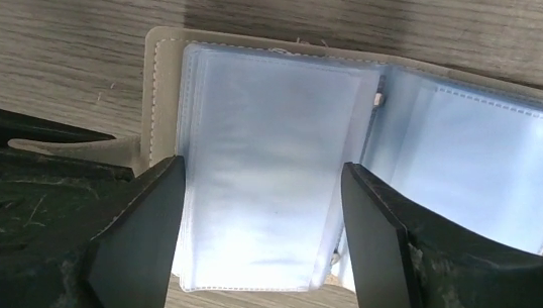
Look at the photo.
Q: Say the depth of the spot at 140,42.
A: 16.9 cm
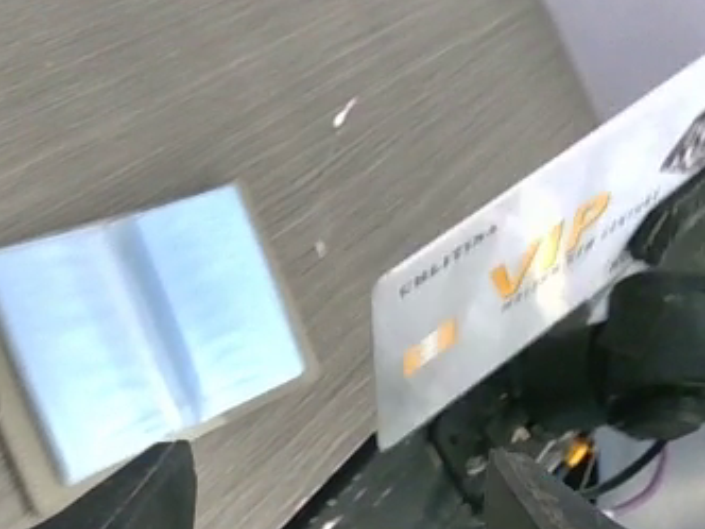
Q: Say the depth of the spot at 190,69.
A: 46.3 cm
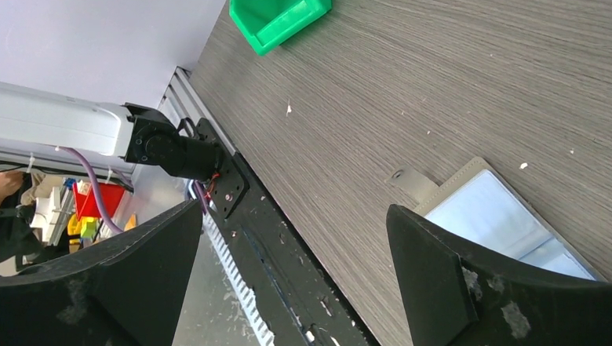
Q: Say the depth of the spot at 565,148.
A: 23.5 cm
